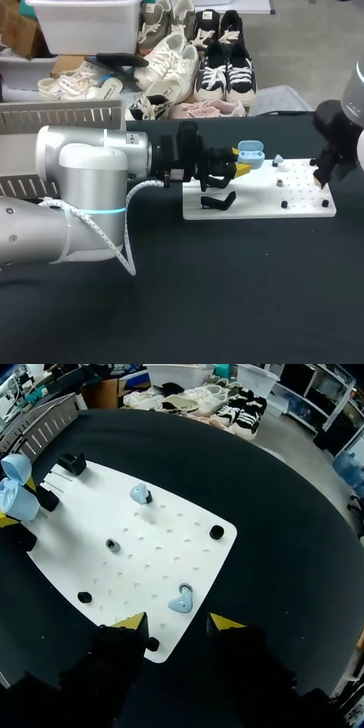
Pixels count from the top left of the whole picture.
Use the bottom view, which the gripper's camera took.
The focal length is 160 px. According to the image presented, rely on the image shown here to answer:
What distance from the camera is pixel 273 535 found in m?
0.167

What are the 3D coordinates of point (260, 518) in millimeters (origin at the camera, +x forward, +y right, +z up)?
(172, 93, 34)

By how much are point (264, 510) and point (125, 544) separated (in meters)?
0.164

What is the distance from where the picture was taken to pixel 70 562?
14.5cm

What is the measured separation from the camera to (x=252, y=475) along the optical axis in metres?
0.188

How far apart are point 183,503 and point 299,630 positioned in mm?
207

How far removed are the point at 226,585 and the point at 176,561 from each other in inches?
2.21

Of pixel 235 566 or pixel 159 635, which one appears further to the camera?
pixel 235 566

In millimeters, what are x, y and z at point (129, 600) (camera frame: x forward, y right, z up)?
(138, -48, -51)

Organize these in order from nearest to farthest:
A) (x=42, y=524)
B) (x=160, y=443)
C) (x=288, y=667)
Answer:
(x=288, y=667) < (x=42, y=524) < (x=160, y=443)

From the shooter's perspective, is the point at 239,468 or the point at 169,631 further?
the point at 239,468

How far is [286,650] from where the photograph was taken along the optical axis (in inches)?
5.19

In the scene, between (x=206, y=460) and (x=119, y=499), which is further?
(x=206, y=460)

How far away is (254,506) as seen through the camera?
0.575 feet

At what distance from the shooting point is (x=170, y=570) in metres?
0.146

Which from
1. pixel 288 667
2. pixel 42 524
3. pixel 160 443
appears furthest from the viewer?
pixel 160 443

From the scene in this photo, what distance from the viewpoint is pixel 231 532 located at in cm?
15.7

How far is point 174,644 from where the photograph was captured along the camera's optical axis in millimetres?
129

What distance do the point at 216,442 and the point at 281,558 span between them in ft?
0.616

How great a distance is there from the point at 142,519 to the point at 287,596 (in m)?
0.184

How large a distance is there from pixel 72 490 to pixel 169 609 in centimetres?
19.2

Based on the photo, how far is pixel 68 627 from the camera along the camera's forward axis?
0.441 feet

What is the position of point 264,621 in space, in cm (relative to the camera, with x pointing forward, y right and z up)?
(14.2, 9.0, -8.0)
